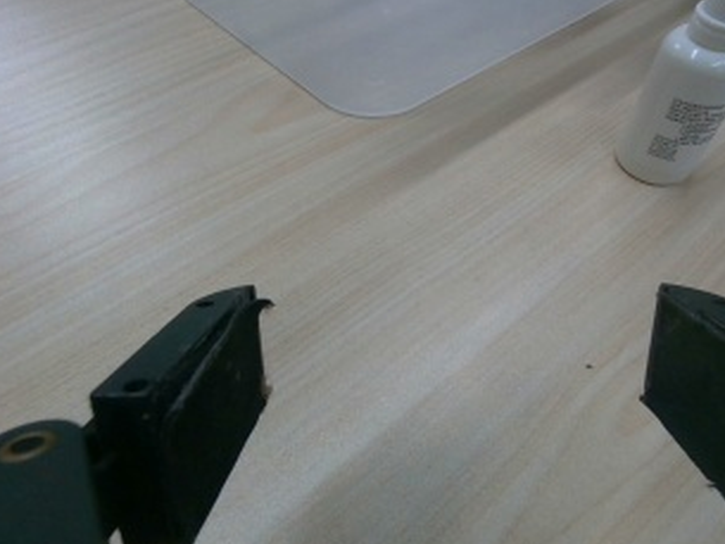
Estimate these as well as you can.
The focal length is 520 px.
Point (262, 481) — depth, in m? 0.137 m
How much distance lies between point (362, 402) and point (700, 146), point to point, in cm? 15.4 cm
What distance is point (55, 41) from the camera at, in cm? 26.5 cm
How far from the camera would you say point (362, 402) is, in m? 0.148 m
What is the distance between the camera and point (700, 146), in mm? 179 mm
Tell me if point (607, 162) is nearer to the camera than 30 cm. yes
